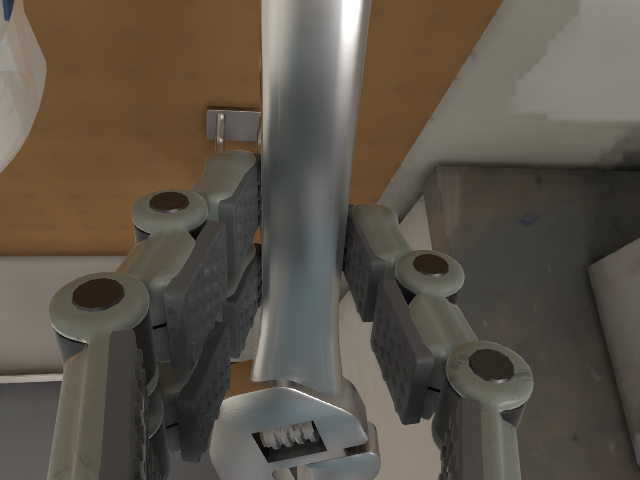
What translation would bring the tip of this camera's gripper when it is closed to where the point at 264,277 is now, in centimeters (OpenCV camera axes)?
(-1.0, 0.8, 0.2)

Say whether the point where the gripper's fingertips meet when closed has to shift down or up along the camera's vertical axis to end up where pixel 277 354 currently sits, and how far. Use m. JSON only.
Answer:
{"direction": "down", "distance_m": 0.030}

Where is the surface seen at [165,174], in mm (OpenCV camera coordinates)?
(-94, -40, 354)

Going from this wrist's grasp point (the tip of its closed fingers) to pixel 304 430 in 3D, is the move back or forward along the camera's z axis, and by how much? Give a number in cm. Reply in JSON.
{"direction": "forward", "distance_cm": 3.3}

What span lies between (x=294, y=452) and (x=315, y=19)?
0.133 m

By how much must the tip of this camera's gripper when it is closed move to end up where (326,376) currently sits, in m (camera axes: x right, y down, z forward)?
(0.006, 0.038, 0.022)

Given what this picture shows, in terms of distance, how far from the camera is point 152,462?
0.323 ft

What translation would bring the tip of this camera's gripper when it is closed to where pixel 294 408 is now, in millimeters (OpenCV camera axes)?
(-3, 48, 24)

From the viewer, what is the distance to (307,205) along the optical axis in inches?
5.30

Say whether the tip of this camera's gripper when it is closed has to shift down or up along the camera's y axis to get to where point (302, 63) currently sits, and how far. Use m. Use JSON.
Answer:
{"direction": "up", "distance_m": 0.037}

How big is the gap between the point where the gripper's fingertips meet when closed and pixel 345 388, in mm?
56

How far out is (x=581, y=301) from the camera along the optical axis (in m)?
0.394

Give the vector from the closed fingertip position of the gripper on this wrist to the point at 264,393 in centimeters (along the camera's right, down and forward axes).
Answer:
(-1.1, 4.2, 2.1)

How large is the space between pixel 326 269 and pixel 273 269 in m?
0.013

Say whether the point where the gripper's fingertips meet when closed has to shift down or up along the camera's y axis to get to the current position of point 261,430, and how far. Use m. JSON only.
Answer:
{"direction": "down", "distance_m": 0.056}

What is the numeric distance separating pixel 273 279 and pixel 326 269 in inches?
0.54

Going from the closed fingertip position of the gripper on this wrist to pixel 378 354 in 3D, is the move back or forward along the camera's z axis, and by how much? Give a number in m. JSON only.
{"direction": "back", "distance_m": 0.023}

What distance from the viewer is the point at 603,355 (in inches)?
15.01

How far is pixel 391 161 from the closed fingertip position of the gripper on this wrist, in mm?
225

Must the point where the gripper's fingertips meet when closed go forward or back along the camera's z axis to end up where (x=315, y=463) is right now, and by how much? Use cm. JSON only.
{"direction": "forward", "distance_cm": 4.1}
